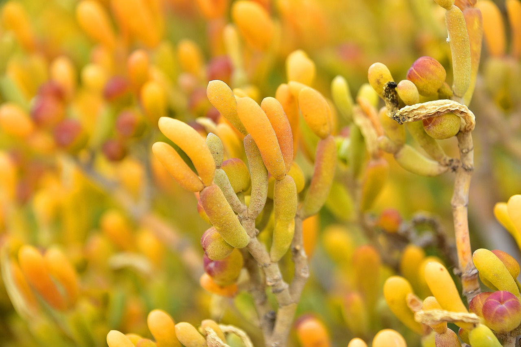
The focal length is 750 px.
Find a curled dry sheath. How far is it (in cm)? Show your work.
Location: (436, 111)
Edge pixels: (389, 114), (473, 114)
Apparent size = 473 − 389 = 84 px
Physical size ≈ 1.4 cm
Depth = focal length × physical size / apparent size = 750 × 1.4 / 84 = 12.5 cm
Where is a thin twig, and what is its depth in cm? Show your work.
Location: (463, 215)
Edge pixels: (460, 131), (468, 302)
Apparent size = √((468 − 460)² + (302 − 131)²) = 171 px
Physical size ≈ 2.9 cm
Depth = focal length × physical size / apparent size = 750 × 2.9 / 171 = 12.7 cm
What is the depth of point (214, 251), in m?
0.119
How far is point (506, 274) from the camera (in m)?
0.119
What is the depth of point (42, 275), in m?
0.152
